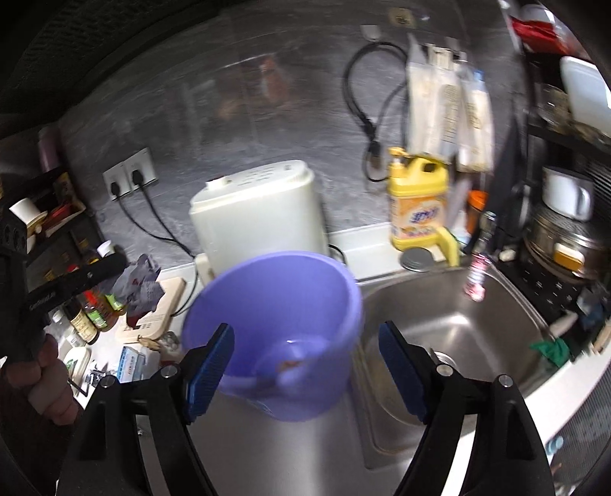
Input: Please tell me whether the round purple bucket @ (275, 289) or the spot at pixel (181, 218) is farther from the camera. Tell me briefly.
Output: The spot at pixel (181, 218) lies farther out.
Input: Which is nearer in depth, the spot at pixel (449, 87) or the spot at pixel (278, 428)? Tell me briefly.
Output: It looks like the spot at pixel (278, 428) is nearer.
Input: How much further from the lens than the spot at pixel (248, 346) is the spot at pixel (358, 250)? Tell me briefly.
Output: The spot at pixel (358, 250) sits 10.0 inches further back.
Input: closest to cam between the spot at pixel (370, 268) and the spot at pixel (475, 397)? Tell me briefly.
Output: Should be the spot at pixel (475, 397).
